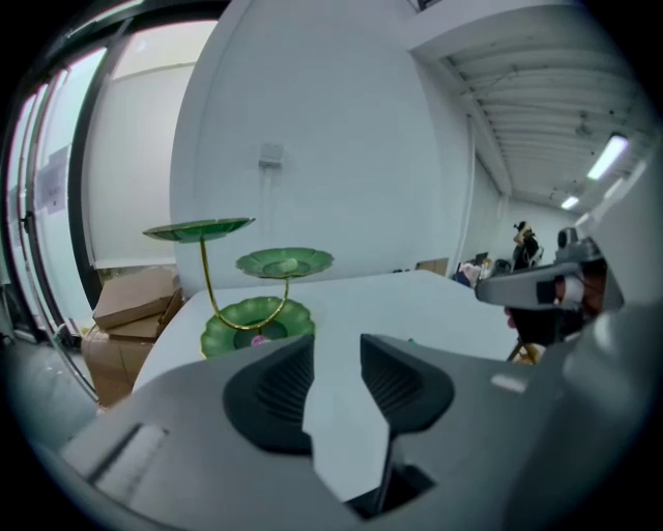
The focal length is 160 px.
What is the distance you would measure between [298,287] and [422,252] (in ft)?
3.312

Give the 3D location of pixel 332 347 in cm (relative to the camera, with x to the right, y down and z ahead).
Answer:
(-0.1, 20.0, 32.1)

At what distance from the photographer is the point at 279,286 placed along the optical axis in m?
0.584

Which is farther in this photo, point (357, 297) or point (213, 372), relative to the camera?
point (357, 297)

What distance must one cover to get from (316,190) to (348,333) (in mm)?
559

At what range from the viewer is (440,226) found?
118.8cm

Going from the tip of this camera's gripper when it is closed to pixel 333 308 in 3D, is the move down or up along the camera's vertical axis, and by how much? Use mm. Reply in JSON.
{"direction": "down", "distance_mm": 102}

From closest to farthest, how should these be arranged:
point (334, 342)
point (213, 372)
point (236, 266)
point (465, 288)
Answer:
1. point (213, 372)
2. point (236, 266)
3. point (334, 342)
4. point (465, 288)

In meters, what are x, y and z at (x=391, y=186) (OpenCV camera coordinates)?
(0.331, -0.408, 0.806)

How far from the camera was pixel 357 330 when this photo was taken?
0.382 m

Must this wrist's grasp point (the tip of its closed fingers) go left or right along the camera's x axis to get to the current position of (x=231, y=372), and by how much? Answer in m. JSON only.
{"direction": "left", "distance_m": 0.047}

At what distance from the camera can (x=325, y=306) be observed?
1.570 feet

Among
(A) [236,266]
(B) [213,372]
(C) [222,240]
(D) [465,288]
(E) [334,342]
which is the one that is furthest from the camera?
(D) [465,288]

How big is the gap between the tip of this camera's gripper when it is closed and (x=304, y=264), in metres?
0.257

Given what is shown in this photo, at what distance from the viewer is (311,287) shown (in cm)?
59.9

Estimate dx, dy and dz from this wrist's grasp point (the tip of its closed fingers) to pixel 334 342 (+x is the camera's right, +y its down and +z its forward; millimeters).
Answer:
(-4, 142, 227)

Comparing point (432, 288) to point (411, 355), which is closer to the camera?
point (411, 355)

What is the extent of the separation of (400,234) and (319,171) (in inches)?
24.84

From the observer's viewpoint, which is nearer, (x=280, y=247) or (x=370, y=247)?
(x=280, y=247)

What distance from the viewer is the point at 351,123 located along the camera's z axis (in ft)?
1.967

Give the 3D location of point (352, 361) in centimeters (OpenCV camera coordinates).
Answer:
(4.2, 21.3, 28.7)

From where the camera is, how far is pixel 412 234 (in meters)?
1.013

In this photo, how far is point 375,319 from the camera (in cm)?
42.3

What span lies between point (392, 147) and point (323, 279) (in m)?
0.816

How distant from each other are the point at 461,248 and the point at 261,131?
6.814 feet

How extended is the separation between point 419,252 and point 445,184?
657 mm

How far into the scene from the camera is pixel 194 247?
45.9cm
